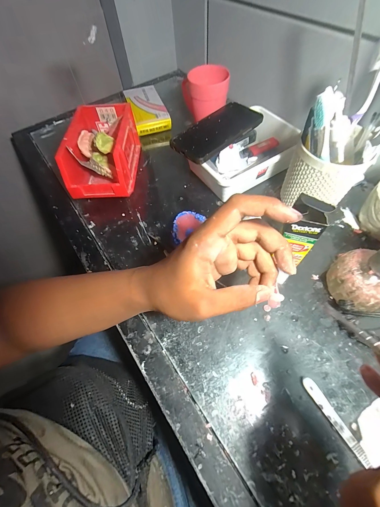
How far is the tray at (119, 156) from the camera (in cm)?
41.6
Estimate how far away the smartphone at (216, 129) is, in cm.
39.9
